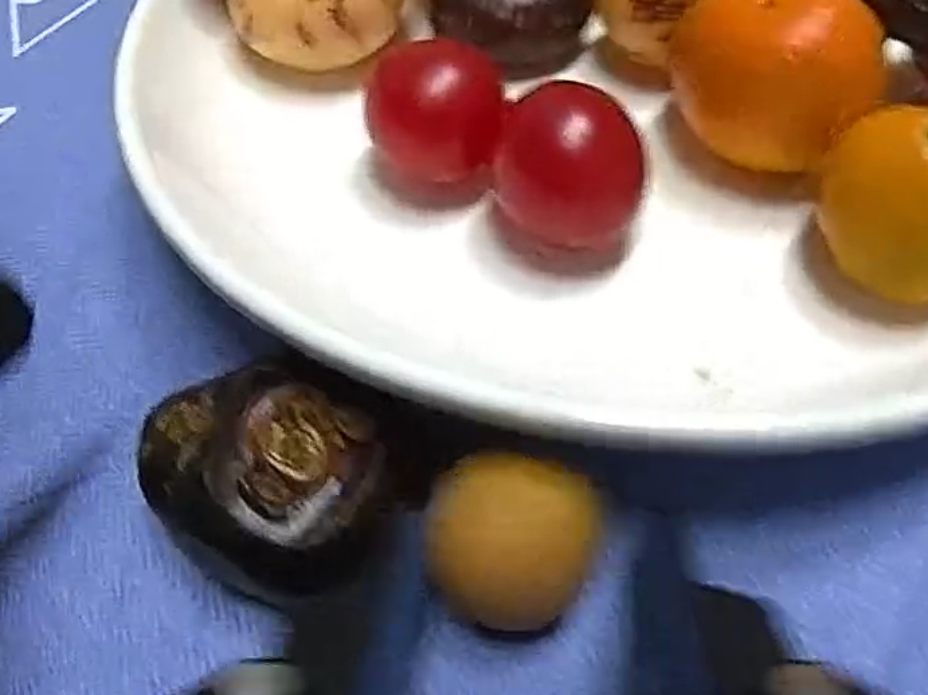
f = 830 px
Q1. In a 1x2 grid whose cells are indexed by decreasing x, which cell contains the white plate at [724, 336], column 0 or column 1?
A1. Column 0

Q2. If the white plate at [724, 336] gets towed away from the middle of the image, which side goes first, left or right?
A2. Right

